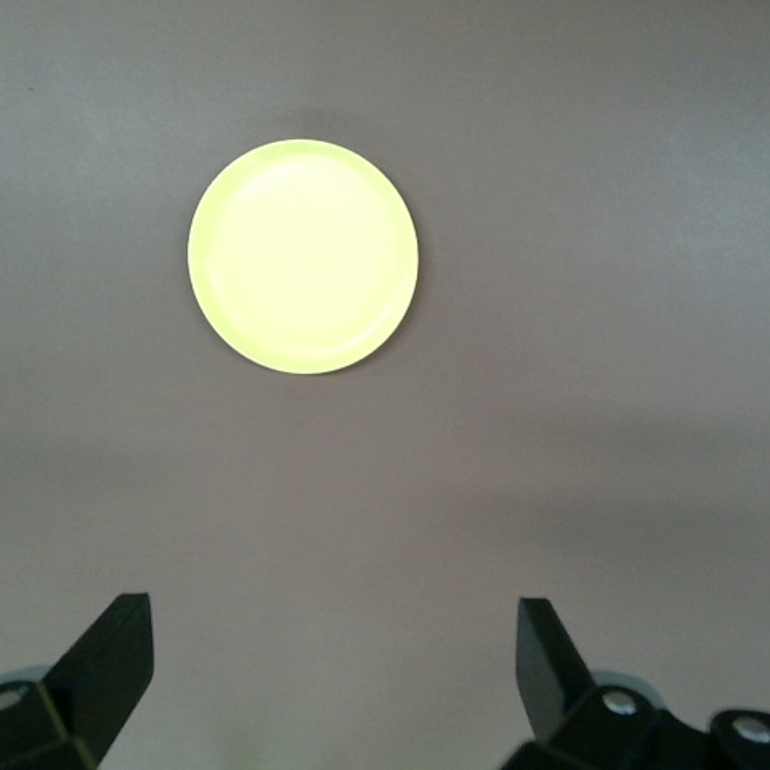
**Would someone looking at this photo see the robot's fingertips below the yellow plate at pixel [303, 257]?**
yep

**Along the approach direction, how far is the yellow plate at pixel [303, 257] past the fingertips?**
14.2 inches

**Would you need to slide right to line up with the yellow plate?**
nope

